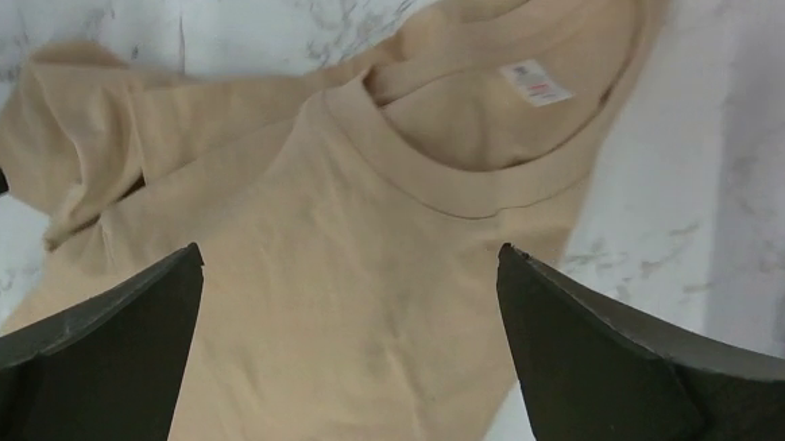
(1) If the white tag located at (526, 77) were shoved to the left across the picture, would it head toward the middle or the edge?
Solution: The middle
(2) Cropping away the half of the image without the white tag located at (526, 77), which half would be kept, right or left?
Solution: Right
